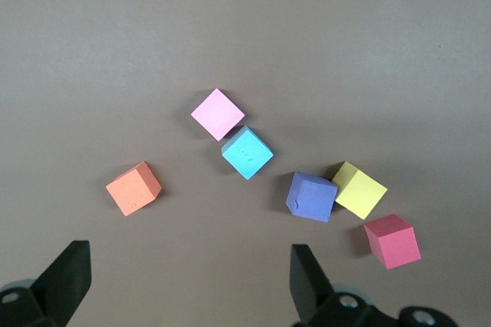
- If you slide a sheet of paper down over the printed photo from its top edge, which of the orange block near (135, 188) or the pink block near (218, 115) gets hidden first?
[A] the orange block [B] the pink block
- B
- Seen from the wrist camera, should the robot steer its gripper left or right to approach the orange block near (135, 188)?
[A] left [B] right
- A
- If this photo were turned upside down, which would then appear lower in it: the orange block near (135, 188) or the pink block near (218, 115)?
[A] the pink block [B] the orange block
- A
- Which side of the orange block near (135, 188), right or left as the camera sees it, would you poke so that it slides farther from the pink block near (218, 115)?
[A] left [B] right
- B
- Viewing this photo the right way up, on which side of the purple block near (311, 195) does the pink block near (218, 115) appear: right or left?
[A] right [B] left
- B
